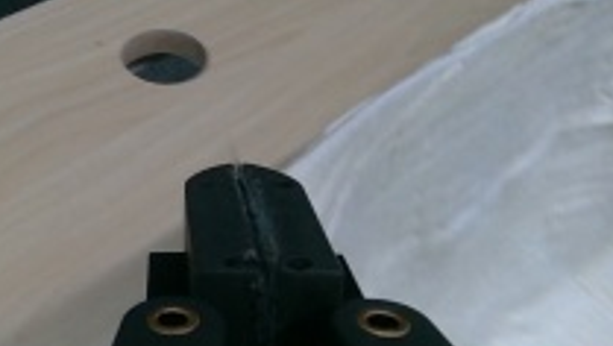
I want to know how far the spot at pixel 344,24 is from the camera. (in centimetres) approximately 41.1 centimetres
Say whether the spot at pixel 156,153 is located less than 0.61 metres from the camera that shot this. yes
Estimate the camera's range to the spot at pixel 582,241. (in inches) approximately 12.2 inches
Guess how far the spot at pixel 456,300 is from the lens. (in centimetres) approximately 26.9 centimetres
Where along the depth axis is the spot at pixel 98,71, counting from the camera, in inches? approximately 13.3 inches
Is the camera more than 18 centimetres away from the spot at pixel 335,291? no
